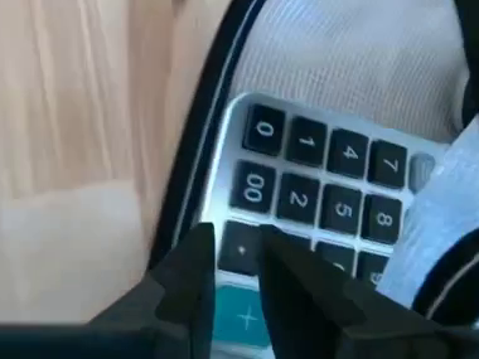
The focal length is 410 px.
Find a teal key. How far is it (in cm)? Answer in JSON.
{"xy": [240, 325], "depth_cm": 12.8}
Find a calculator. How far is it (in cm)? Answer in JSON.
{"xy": [318, 173], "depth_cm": 14.2}
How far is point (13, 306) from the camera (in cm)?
11.8
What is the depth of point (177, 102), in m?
0.150
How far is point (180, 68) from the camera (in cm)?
15.3
